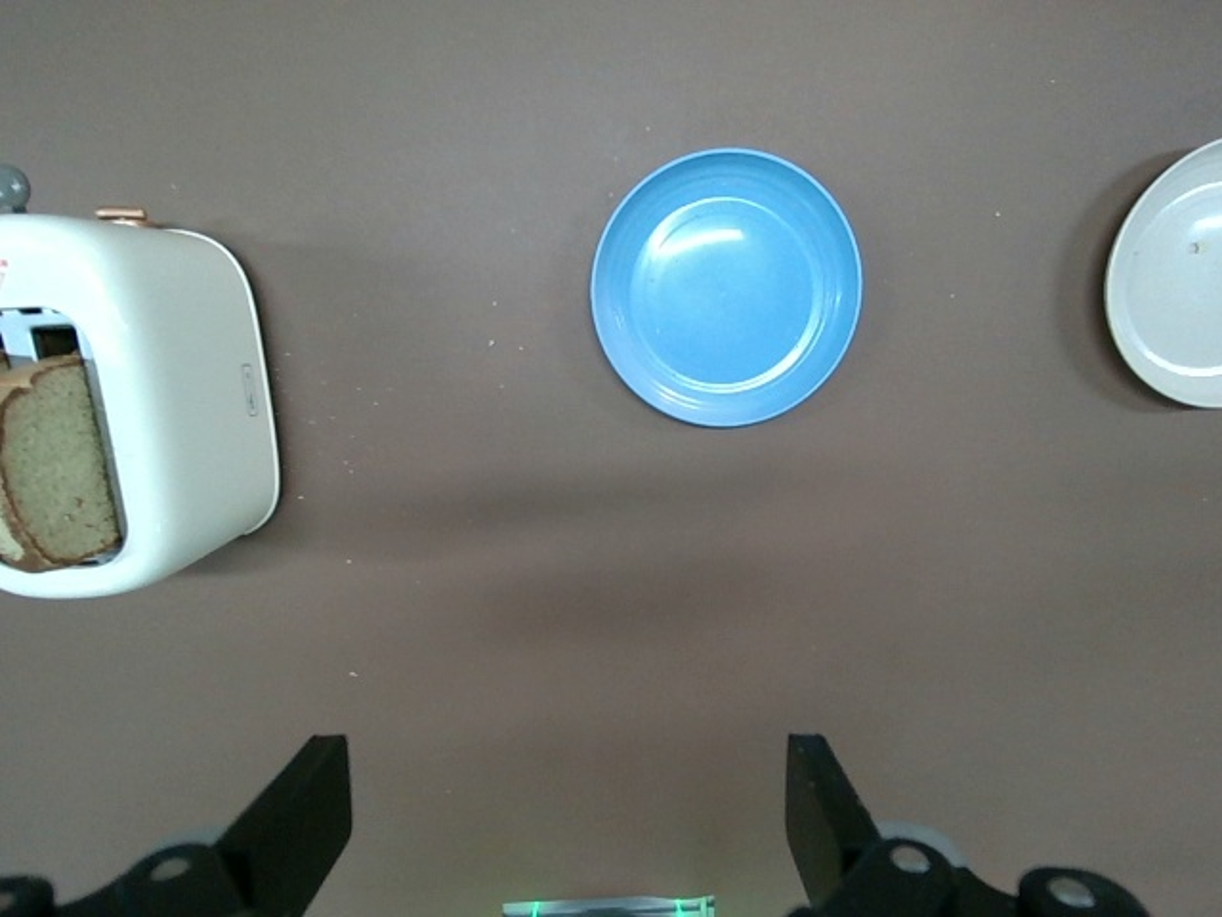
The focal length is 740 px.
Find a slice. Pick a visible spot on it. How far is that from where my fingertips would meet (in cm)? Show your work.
Where the fingertips would meet: pixel (570, 746), depth ≈ 16.4 cm
Slice: pixel (58, 501), depth ≈ 38.8 cm
Forward = object depth - fingertip depth = 38.8 - 16.4 = 22.4 cm
Right of the fingertips ≈ -28.6 cm
Down from the fingertips ≈ -4.4 cm
Straight-line distance = √(forward² + right² + down²) = √(22.4² + (-28.6)² + (-4.4)²) = 36.6 cm
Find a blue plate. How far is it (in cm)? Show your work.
Position in the image: (728, 262)
Opposite edges: (727, 149), (727, 425)
Apparent size = 425 - 149 = 276 px
True size ≈ 20.0 cm
Distance = focal length × true size / apparent size = 740 × 20.0 / 276 = 53.6 cm
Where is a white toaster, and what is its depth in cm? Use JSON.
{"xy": [155, 300], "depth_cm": 43.7}
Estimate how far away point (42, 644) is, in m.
0.622
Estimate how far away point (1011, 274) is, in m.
0.566
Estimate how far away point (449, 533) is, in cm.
60.5
